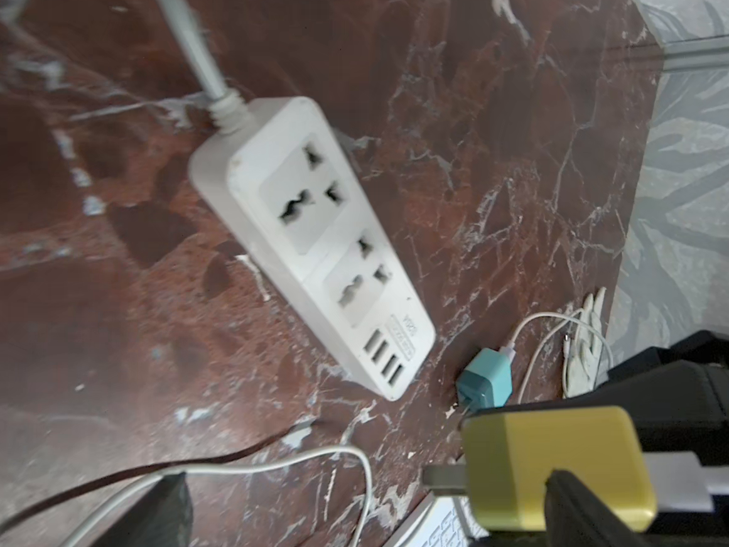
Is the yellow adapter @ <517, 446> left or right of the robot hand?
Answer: Right
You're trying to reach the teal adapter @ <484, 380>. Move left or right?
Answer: Right
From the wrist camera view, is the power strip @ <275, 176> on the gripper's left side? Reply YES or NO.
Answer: YES
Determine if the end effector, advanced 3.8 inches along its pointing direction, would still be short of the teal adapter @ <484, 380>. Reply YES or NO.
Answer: YES
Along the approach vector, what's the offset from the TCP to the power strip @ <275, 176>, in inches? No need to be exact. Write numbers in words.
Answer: Four inches
